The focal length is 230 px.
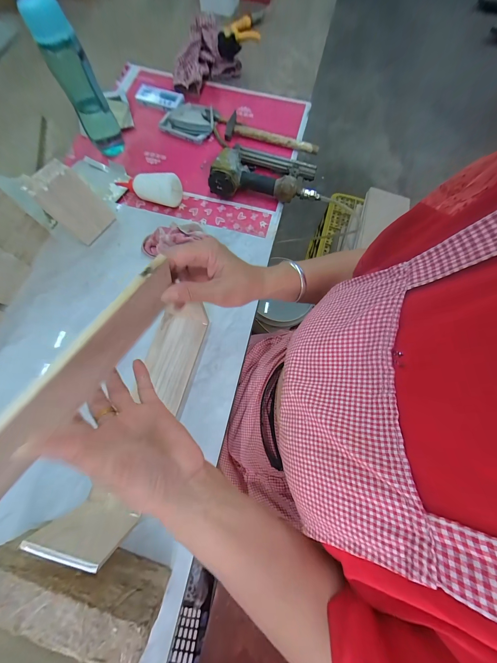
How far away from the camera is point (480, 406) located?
13.9 cm

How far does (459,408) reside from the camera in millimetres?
145

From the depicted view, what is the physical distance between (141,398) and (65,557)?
0.19 m

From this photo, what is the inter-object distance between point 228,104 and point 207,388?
916 millimetres

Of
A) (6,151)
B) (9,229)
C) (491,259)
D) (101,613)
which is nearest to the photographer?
(491,259)

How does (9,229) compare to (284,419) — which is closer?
(284,419)

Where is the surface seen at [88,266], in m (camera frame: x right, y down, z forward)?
(-0.329, -0.134, 0.480)

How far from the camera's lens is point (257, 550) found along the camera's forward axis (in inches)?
7.98

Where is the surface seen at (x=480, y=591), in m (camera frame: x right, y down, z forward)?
(0.112, 0.125, 0.113)

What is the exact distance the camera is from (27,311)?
0.45 metres

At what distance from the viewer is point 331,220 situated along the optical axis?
3.423 ft

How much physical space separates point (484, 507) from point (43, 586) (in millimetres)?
423

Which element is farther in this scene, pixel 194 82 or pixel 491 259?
pixel 194 82

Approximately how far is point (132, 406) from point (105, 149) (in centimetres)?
69.1

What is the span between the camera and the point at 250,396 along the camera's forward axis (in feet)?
1.43

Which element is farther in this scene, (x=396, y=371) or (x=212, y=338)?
(x=212, y=338)

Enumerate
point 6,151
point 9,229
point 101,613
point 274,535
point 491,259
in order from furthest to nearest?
point 6,151, point 9,229, point 101,613, point 274,535, point 491,259

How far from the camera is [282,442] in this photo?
0.25 meters

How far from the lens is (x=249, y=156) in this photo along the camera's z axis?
58.2cm

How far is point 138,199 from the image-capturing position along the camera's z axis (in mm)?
563

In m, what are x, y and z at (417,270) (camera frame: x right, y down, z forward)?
(0.145, -0.052, 0.200)

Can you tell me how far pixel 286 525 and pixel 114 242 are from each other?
57.9 cm

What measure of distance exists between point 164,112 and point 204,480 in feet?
3.03
